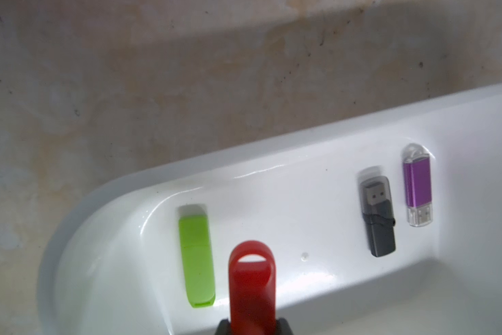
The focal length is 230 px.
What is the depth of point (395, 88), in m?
0.15
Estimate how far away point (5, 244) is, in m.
0.14
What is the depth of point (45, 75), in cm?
12.3
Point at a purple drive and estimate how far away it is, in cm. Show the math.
Position in the image: (418, 158)
Opposite edges: (416, 145), (419, 226)
Size in the image = √((419 - 416)² + (226 - 145)²) = 81 px
Actual size ≈ 5.5 cm
Distance from the camera = focal length · actual size / size in the image = 230 · 5.5 / 81 = 15.6 cm
